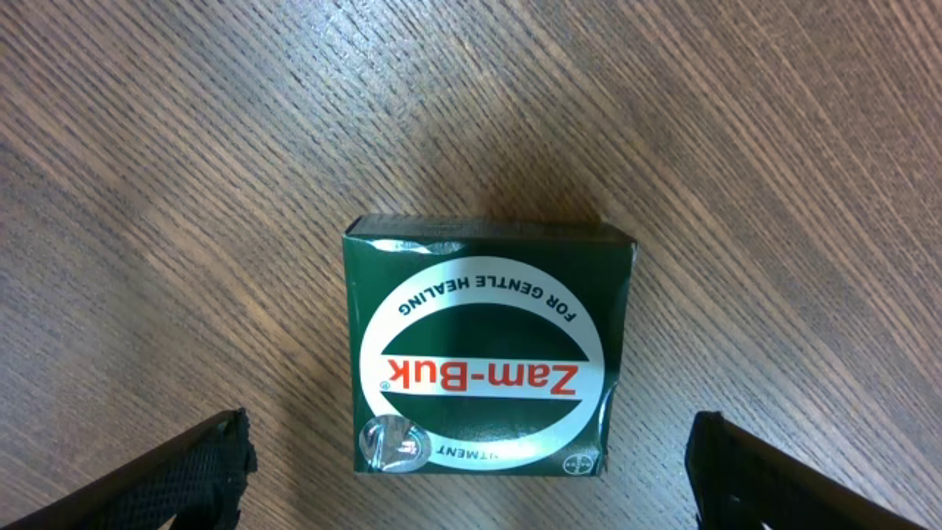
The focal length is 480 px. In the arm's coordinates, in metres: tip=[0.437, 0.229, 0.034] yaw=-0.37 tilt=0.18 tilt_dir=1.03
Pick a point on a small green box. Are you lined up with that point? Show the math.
Small green box: at (489, 299)
Where the gripper would land: (466, 388)
Error right in the picture ~ 0.005 m
Error up in the picture ~ 0.022 m
Picture right, in the arm's axes = (cos(yaw), sin(yaw)) = (cos(-0.37), sin(-0.37)) = (0.932, -0.362)
Picture up, in the arm's axes = (-sin(yaw), cos(yaw)) = (0.362, 0.932)
Move = error right * picture right + error up * picture up = 0.005 * (0.932, -0.362) + 0.022 * (0.362, 0.932) = (0.013, 0.019) m
Target = tip + move = (0.437, 0.229) + (0.013, 0.019) = (0.450, 0.248) m
Length of the move = sqrt(0.013**2 + 0.019**2) = 0.023 m
Lined up (within 0.02 m)? 0.023 >= 0.02, so no
